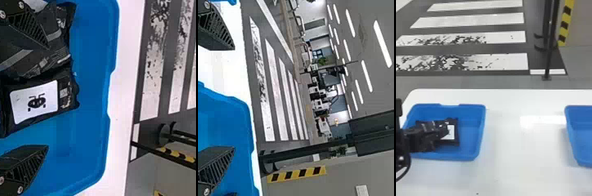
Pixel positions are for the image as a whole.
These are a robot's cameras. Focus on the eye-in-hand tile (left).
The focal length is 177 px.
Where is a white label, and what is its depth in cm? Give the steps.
Position in the image: (20, 108)
Edges: (12, 108), (57, 96)
Size in pixels = √((57 - 12)² + (108 - 96)²) = 47 px
Physical size ≈ 6.2 cm
Depth = focal length × physical size / size in pixels = 177 × 6.2 / 47 = 23.3 cm
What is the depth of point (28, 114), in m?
0.24
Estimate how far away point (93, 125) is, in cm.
32.0
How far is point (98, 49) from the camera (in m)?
0.31
